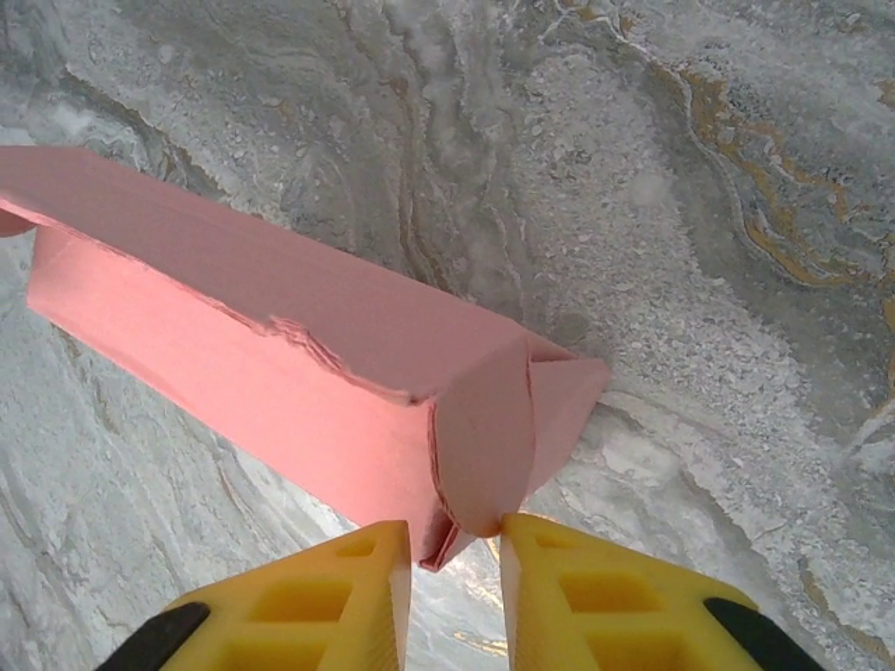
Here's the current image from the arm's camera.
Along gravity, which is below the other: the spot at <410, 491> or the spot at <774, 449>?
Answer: spot at <774, 449>
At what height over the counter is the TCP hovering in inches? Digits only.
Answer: 4.3
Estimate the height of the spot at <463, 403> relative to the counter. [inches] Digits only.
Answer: 4.7
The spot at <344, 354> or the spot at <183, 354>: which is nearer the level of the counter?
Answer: spot at <183, 354>
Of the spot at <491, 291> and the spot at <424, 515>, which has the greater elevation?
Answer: spot at <424, 515>
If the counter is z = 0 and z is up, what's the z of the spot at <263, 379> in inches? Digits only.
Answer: 4.3
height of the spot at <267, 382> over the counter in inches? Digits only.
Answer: 4.3
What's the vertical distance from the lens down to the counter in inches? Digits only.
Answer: 7.8
